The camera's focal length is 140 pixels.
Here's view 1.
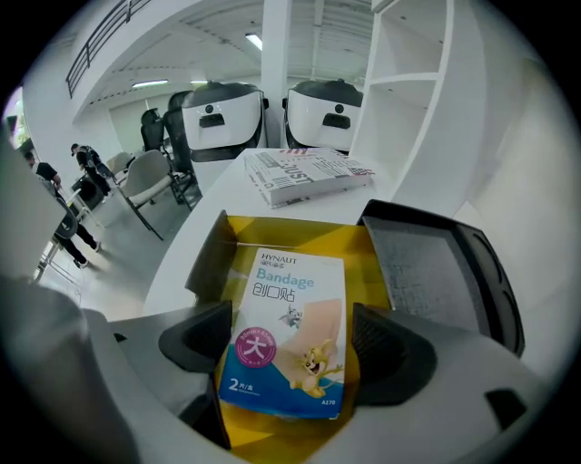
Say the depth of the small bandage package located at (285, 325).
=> 3.7 inches
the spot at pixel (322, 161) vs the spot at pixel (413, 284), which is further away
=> the spot at pixel (322, 161)
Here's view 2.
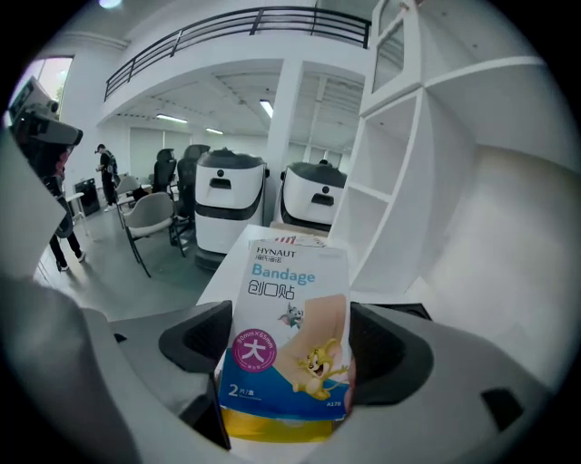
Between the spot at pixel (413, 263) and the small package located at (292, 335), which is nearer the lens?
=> the small package located at (292, 335)
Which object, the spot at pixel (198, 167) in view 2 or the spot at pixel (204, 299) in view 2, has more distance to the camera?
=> the spot at pixel (198, 167) in view 2
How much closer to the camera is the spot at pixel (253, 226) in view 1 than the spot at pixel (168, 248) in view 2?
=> 45.8 inches
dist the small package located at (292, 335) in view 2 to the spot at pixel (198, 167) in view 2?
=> 46.0 inches
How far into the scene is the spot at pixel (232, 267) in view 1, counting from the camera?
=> 5.4 inches
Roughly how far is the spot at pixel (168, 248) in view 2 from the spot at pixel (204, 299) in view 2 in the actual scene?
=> 65.3 inches
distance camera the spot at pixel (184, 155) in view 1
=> 41.2 inches
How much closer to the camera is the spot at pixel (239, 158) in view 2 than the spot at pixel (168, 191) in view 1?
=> 27.0 inches
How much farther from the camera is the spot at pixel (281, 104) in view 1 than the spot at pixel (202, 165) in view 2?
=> 8.4 inches
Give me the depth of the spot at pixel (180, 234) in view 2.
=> 56.1 inches
